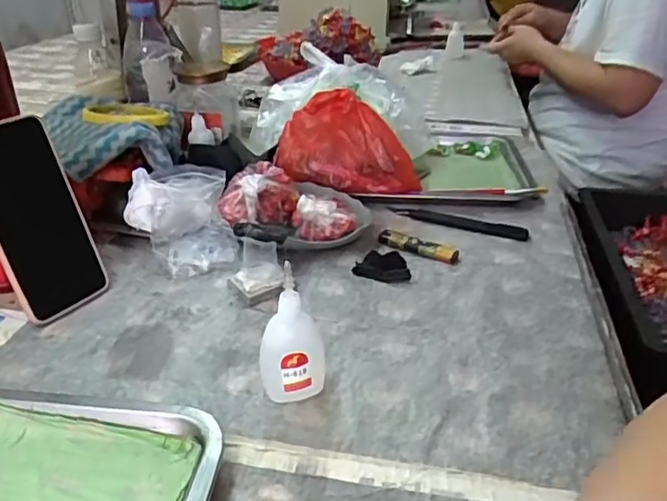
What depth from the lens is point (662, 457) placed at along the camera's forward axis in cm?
30.7

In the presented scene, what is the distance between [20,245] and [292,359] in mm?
252

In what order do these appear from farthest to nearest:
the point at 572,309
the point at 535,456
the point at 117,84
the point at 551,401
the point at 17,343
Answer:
the point at 117,84 > the point at 572,309 > the point at 17,343 > the point at 551,401 > the point at 535,456

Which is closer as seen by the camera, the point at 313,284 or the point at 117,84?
the point at 313,284

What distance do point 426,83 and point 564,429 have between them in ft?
2.868

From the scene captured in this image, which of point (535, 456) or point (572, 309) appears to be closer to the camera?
point (535, 456)

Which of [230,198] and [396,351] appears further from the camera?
[230,198]

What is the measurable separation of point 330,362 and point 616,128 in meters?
0.893

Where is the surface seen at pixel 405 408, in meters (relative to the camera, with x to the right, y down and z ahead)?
(0.049, 0.108, 0.408)

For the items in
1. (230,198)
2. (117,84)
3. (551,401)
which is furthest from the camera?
(117,84)

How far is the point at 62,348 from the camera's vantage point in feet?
1.487

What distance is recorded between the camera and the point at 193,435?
0.367m

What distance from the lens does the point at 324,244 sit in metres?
0.574

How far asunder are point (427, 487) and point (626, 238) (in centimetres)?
77.8

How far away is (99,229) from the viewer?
0.595 metres

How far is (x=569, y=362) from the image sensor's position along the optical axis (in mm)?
449

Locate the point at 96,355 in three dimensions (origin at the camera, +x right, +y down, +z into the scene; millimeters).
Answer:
(-184, 81, 449)

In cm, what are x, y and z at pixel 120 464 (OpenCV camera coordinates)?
(-13.1, 13.2, 35.8)

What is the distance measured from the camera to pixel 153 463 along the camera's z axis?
35.8cm

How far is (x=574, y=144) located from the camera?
3.715 feet

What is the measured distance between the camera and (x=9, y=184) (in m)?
0.462

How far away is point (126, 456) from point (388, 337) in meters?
0.215

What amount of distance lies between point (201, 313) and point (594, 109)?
84.7cm
